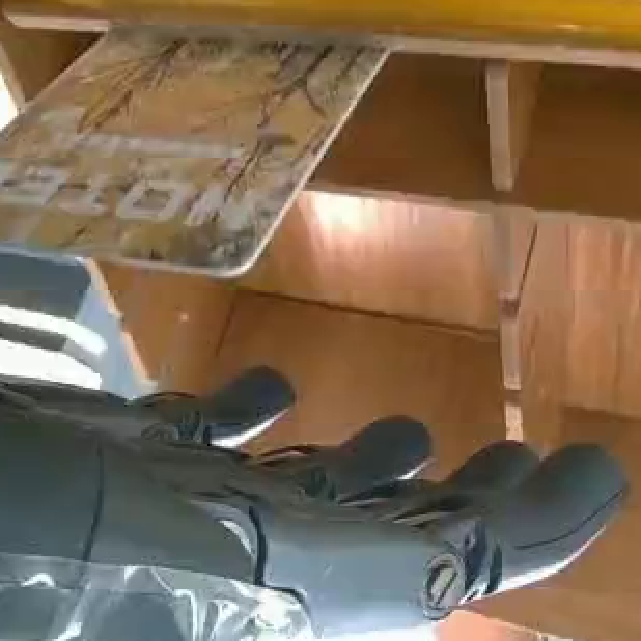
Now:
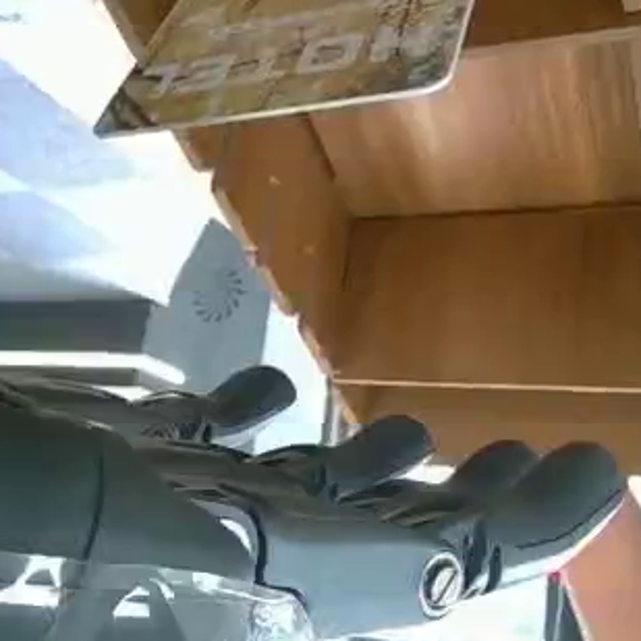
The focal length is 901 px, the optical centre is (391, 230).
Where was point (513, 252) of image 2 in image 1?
[386, 359]
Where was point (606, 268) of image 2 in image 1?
[471, 398]
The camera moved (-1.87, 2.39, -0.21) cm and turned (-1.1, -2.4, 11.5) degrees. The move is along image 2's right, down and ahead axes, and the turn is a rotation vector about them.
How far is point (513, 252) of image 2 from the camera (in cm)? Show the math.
In image 1: (386, 359)
Lens distortion: small
Corrected for the turn = (386, 359) rotated by (1.1, 2.4, -11.5) degrees = (448, 336)
Parallax in y = 336 - 252 = 84 px
Pixels from centre = 336 - 230 = 106 px
Depth = (focal length * move down - pixels from centre * move ahead) / parallax = (901 * 2.39 - 106 * (-0.21)) / 84 = (2153.39 - (-22.26)) / 84 = 2175.65 / 84 = 25.9 cm
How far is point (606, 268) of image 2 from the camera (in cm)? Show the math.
In image 1: (471, 398)
Lens distortion: small
Corrected for the turn = (471, 398) rotated by (1.1, 2.4, -11.5) degrees = (539, 358)
Parallax in y = 358 - 268 = 90 px
Pixels from centre = 358 - 230 = 128 px
Depth = (focal length * move down - pixels from centre * move ahead) / parallax = (901 * 2.39 - 128 * (-0.21)) / 90 = (2153.39 - (-26.88)) / 90 = 2180.27 / 90 = 24.2 cm
